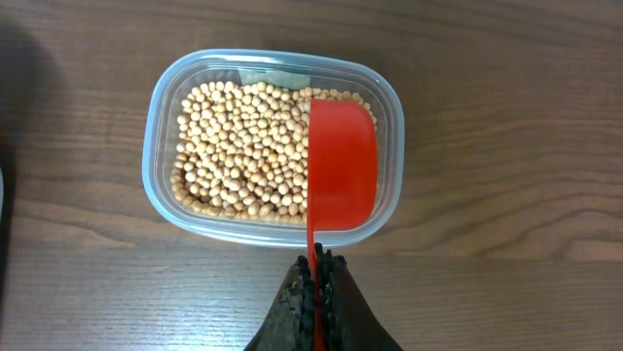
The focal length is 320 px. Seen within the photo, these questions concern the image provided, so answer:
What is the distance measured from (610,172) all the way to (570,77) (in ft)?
0.30

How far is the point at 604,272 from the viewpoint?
0.888ft

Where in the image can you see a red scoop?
(341,168)

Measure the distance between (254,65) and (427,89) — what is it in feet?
0.52

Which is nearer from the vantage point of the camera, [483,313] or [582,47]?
[483,313]

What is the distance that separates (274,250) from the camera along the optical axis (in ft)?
0.85

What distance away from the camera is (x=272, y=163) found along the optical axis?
21.2 centimetres

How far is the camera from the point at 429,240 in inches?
10.47

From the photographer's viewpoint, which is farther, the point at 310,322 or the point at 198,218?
the point at 198,218

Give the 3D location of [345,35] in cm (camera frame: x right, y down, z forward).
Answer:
(3.2, -12.1, 27.7)

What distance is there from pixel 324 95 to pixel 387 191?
0.08 m

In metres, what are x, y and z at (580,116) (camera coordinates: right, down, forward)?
(0.245, -0.051, 0.281)

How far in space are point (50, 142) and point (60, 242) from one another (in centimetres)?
8.2

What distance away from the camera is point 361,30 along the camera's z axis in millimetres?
278

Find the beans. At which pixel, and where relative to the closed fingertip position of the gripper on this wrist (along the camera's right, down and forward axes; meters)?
[243, 160], offset (-0.043, -0.044, 0.115)

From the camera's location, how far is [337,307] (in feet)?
0.22

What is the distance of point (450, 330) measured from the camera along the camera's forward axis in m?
0.26

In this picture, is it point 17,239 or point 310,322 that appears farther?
point 17,239

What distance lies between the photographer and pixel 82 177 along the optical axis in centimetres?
25.7

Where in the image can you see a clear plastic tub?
[156, 127]
